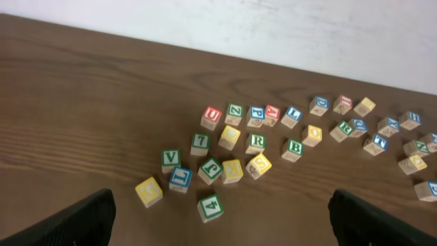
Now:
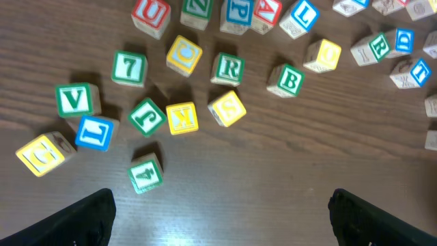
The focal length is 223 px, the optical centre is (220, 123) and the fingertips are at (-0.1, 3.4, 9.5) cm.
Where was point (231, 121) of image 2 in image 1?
[263, 170]
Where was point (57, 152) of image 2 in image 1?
[158, 188]
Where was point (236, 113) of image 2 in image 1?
[265, 166]
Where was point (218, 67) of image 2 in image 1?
[250, 141]
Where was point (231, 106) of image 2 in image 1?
[261, 161]
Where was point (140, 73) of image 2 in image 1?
[207, 143]
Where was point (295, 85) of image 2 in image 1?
[299, 150]
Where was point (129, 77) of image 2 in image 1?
[201, 145]
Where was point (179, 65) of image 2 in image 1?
[228, 139]
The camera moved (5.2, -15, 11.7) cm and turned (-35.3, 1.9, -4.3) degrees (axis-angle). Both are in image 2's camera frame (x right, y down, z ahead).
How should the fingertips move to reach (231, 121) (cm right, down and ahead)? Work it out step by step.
Same point in image 1: (263, 170)
Lens distortion: small
Corrected for the turn = (263, 170) rotated by (35.3, -1.9, 4.3) degrees = (259, 30)
Shift in y = 30 - 121 = -91 px
Pixels from centre = 30 - 123 = -93 px
Depth = (focal length · move down - pixels from centre · move ahead) / shift = (223 · (-15) - (-93) · 11.7) / (-91) = (-3345 - (-1088.1)) / (-91) = -2256.9 / (-91) = 24.8 cm
Right of the camera = (x - centre x) · depth / focal length = (231 - 220) · 24.8 / 223 = 1.2 cm
Down from the camera = (y - centre y) · depth / focal length = (121 - 123) · 24.8 / 223 = -0.2 cm
From the fingertips = (right, down, depth) - fingertips = (1.2, -0.2, 24.8) - (-0.1, 3.4, 9.5) = (1.3, -3.6, 15.3) cm
Between the fingers? no
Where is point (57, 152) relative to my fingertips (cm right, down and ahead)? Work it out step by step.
Same point in image 1: (158, 188)
Lens distortion: small
Corrected for the turn = (158, 188) rotated by (35.3, -1.9, 4.3) degrees = (149, 41)
Shift in y = 41 - 152 = -111 px
Pixels from centre = 41 - 123 = -82 px
Depth = (focal length · move down - pixels from centre · move ahead) / shift = (223 · (-15) - (-82) · 11.7) / (-111) = (-3345 - (-959.4)) / (-111) = -2385.6 / (-111) = 21.5 cm
Right of the camera ≈ -15.9 cm
Down from the camera ≈ 2.9 cm
From the fingertips = (right, down, depth) - fingertips = (-15.9, 2.9, 21.5) - (-0.1, 3.4, 9.5) = (-15.8, -0.5, 12.0) cm
Between the fingers? no
